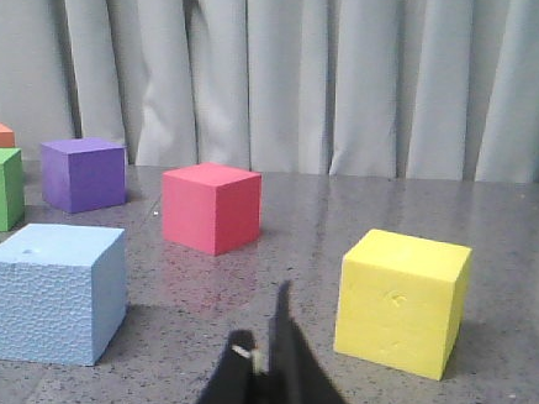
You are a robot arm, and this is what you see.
- forward gap from the jaw tips along the tool axis to the block at pixel x=402, y=289: 0.196m
- left/right shift for the block at pixel x=402, y=289: 0.075m right
